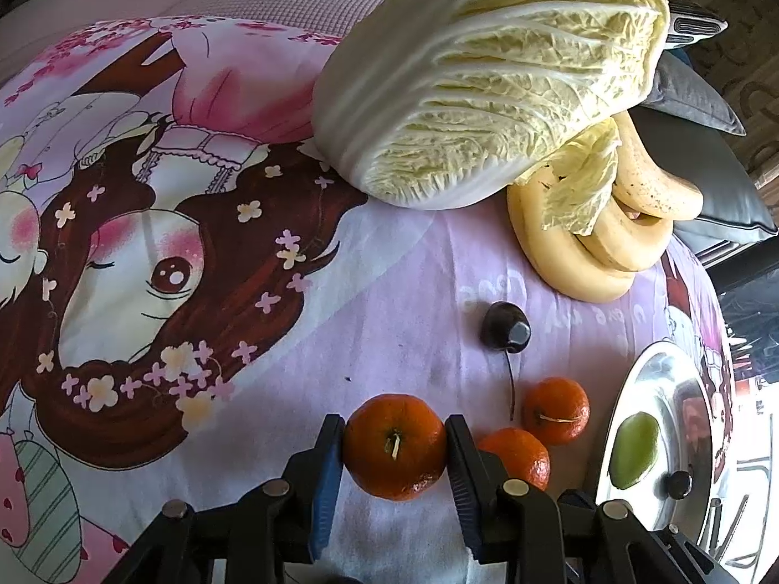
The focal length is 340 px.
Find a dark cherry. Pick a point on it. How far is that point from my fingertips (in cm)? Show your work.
Where the fingertips would meet: pixel (390, 426), depth ≈ 13.1 cm
Dark cherry: pixel (505, 328), depth ≈ 16.6 cm
Ahead = object depth - fingertip depth = 16.6 - 13.1 = 3.5 cm
Right of the fingertips ≈ 5.8 cm
Down from the fingertips ≈ -4.0 cm
Straight-line distance = √(ahead² + right² + down²) = √(3.5² + 5.8² + (-4.0)²) = 7.9 cm
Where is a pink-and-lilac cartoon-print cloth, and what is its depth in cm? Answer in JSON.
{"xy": [169, 285], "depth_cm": 12.9}
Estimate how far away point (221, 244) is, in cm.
14.2
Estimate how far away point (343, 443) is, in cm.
11.0
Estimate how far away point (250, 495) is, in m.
0.073
